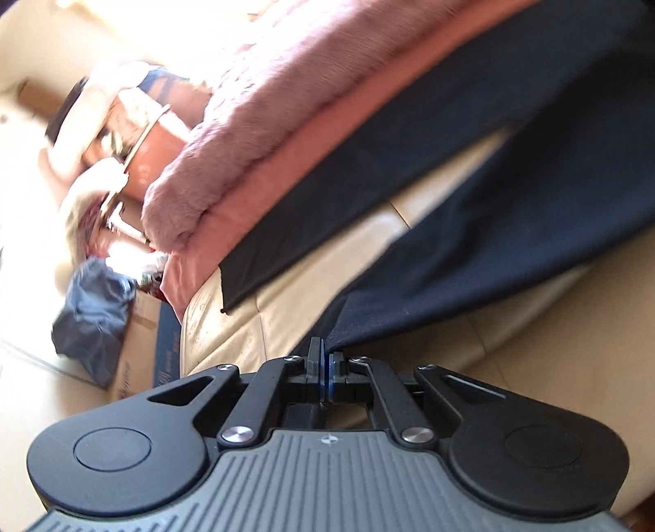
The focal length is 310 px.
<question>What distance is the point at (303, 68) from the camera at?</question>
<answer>0.361 metres</answer>
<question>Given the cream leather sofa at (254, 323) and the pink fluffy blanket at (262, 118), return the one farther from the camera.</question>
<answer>the pink fluffy blanket</answer>
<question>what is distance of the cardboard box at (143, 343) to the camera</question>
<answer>0.988 metres</answer>
